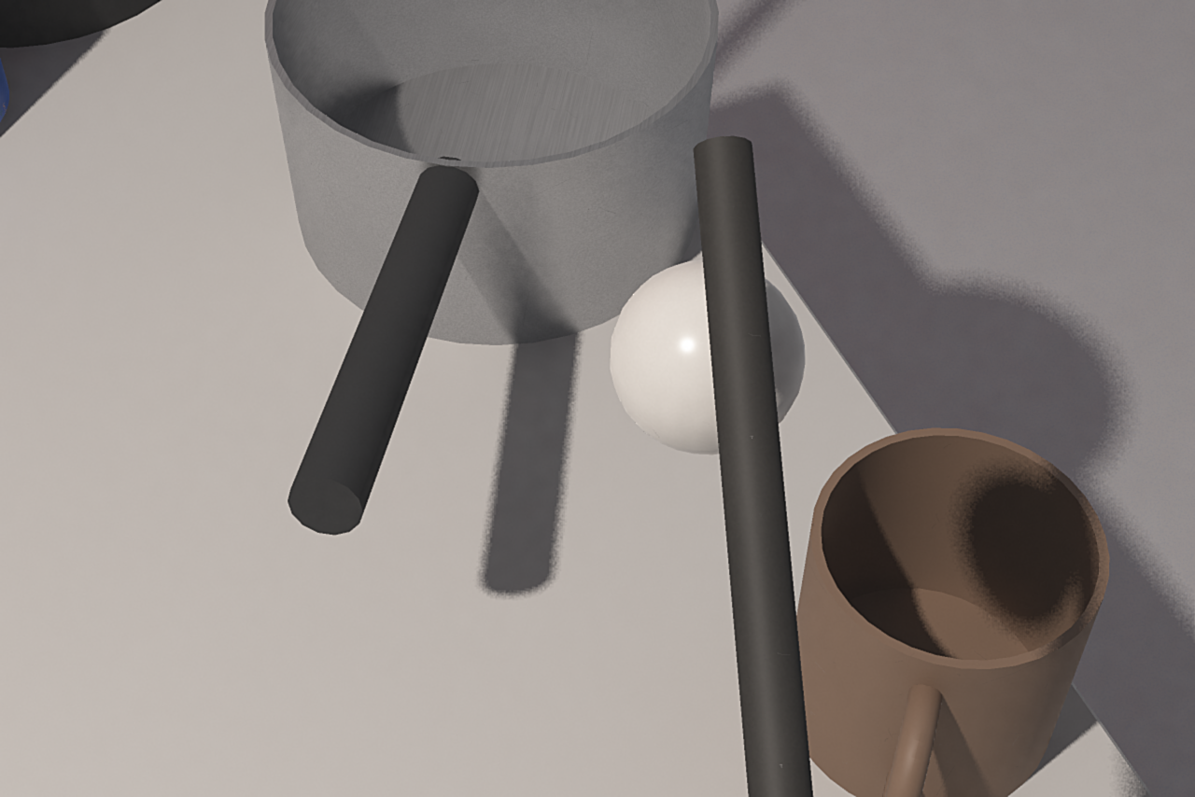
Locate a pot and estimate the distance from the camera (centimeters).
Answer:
[517,216], 68.6 centimeters

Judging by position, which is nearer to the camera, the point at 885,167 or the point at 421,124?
the point at 421,124

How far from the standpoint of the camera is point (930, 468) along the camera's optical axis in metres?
0.614

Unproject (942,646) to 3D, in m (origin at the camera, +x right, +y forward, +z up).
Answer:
(0.116, 0.650, -0.084)

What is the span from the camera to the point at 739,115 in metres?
1.956

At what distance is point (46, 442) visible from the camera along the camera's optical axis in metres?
0.707

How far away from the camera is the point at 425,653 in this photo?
65.0 cm

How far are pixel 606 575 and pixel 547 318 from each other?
0.113 m

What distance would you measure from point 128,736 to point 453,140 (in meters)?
0.299

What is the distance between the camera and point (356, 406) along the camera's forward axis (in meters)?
0.564

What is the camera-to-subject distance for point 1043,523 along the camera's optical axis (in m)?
0.608

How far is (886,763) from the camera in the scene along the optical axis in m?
0.594

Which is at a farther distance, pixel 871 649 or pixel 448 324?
pixel 448 324

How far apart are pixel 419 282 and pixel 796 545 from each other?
169 mm

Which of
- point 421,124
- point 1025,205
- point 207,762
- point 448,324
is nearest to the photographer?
point 207,762

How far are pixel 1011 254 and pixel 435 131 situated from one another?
1.120 meters

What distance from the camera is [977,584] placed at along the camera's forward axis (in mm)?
652

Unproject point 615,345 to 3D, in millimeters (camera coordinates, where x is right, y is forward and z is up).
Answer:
(4, 387, 11)
